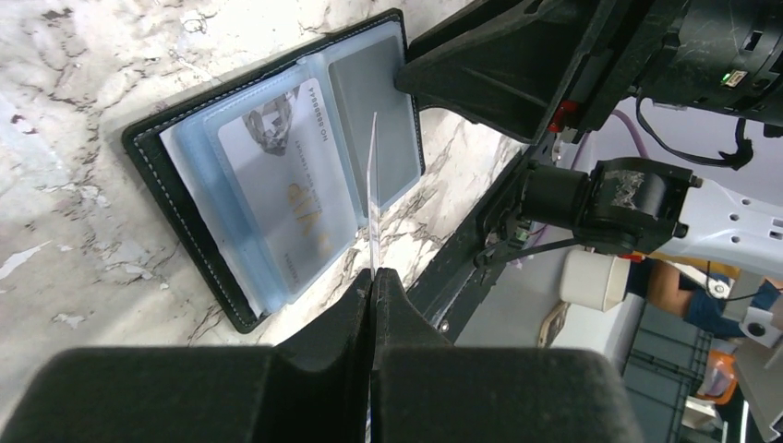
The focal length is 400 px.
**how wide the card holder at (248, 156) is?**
3.8in.

